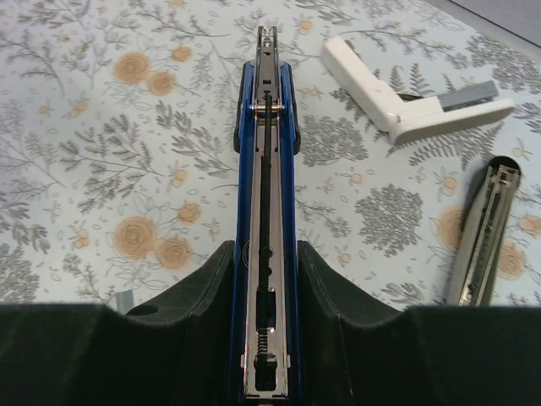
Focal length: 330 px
the spot at (256, 99) vs the spot at (510, 215) nearer:
spot at (256, 99)
camera depth of the spot at (33, 255) (centimeters):
31.0
the spot at (185, 262) or the spot at (497, 24) nearer camera:
spot at (185, 262)
